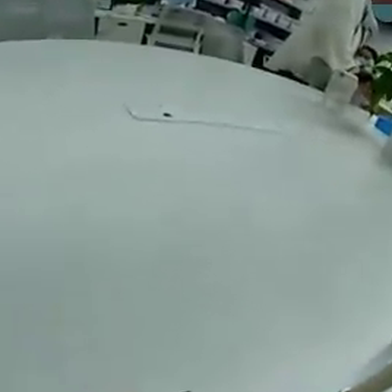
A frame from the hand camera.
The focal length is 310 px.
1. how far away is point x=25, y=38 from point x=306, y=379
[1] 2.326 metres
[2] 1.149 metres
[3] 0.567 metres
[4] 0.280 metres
[2]
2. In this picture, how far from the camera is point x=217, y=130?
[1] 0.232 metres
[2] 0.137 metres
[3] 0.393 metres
[3]
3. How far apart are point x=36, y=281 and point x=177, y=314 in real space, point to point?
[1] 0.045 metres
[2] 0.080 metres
[2]
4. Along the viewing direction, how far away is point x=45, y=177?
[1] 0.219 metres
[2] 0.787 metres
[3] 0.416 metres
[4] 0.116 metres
[1]
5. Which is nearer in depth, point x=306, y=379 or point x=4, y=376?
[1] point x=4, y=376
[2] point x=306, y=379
[1]
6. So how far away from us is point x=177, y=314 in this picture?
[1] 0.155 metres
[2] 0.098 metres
[1]
